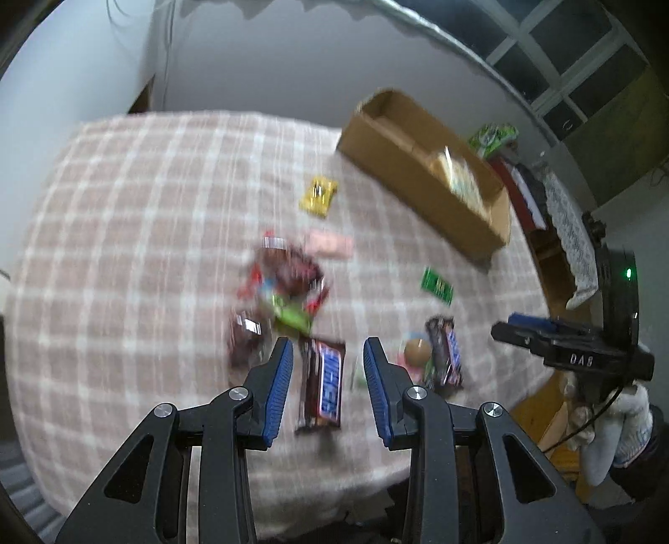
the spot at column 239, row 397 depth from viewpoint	0.075 m
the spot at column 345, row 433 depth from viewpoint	0.184 m
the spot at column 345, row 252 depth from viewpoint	0.247 m
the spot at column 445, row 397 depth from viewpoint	0.232 m
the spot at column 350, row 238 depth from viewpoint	0.254 m
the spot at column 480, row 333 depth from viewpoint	0.284 m
